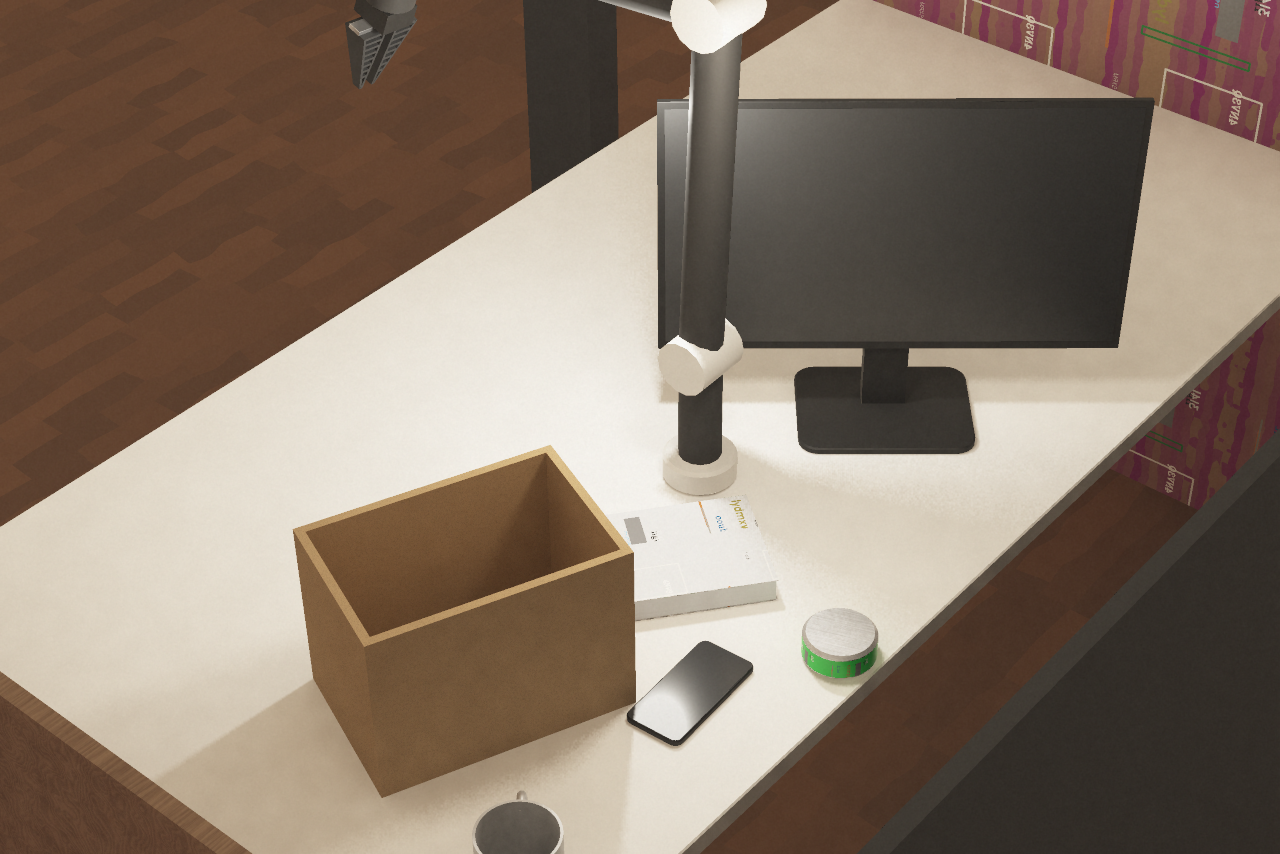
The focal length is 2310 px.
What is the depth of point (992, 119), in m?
2.645
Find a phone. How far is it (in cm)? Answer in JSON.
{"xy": [689, 693], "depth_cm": 252.3}
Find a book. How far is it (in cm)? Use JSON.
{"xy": [696, 557], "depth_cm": 266.2}
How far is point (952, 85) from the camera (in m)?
3.552
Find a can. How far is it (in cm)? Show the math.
Position in the image: (839, 643)
Endpoints: (801, 643), (877, 643)
Apparent span = 877 - 801 = 76 px
True span ≈ 8.4 cm
Distance from the camera = focal length · true span / apparent span = 2310 · 8.4 / 76 = 255.3 cm
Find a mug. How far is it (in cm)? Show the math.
Position in the image: (518, 829)
Endpoints: (475, 822), (560, 822)
Apparent span = 560 - 475 = 85 px
True span ≈ 8.4 cm
Distance from the camera = focal length · true span / apparent span = 2310 · 8.4 / 85 = 228.3 cm
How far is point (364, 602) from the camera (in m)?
2.515
